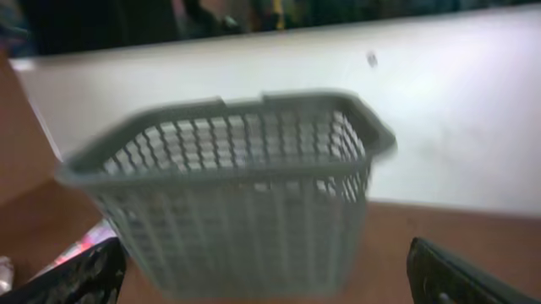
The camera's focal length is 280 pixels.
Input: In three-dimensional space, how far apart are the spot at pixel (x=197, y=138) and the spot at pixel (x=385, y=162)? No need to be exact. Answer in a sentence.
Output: The spot at pixel (x=197, y=138) and the spot at pixel (x=385, y=162) are 0.42 m apart.
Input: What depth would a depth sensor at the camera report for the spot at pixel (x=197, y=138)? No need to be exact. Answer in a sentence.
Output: In this image, the depth of the spot at pixel (x=197, y=138) is roughly 0.59 m.
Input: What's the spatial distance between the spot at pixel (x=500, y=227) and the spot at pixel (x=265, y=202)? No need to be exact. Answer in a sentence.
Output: The segment joining the spot at pixel (x=500, y=227) and the spot at pixel (x=265, y=202) has a length of 0.53 m.
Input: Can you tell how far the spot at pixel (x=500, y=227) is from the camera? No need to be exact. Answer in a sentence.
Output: The z-distance from the camera to the spot at pixel (x=500, y=227) is 0.55 m.
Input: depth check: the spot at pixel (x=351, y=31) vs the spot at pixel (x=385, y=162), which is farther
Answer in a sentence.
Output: Of the pair the spot at pixel (x=351, y=31) and the spot at pixel (x=385, y=162), the one farther out is the spot at pixel (x=385, y=162).
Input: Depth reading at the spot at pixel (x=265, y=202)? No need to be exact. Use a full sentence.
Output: The distance between the camera and the spot at pixel (x=265, y=202) comes out to 0.33 m.
